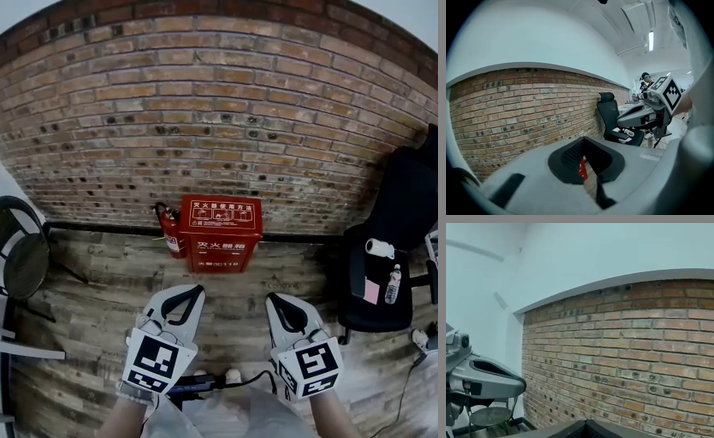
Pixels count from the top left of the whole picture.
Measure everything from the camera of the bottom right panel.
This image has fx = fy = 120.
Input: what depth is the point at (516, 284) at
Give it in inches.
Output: 55.9
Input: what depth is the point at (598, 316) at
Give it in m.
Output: 0.823
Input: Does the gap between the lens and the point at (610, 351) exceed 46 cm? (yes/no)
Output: yes
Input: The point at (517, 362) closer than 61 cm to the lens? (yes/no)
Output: no
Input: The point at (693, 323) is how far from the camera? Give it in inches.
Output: 18.7
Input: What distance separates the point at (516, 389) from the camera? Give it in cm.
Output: 15.0
